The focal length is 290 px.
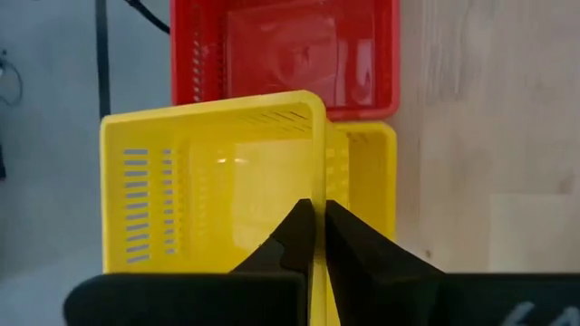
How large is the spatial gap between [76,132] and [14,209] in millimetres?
632

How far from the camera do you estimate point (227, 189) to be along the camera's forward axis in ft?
0.62

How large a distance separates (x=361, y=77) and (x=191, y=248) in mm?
172

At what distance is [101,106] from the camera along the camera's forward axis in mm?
1360

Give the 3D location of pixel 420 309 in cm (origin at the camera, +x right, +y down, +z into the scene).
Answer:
(1.8, 2.0, 4.0)

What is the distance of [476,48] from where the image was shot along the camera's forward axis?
0.20m

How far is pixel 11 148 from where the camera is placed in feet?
5.10

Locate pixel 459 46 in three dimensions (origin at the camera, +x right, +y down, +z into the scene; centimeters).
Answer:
(11.6, -8.3, 20.3)

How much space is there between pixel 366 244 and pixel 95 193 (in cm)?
164.9

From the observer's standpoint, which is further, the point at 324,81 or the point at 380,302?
the point at 324,81

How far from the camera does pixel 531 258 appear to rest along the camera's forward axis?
0.20 m

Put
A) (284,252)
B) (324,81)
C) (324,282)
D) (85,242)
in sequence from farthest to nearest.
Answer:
(85,242)
(324,81)
(324,282)
(284,252)

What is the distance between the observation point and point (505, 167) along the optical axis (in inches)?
7.77

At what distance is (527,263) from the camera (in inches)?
7.71

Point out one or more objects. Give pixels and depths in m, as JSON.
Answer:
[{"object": "yellow basket", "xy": [213, 177], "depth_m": 0.192}]

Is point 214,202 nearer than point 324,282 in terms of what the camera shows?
No

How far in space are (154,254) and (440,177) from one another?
199 mm

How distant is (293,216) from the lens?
0.295 ft
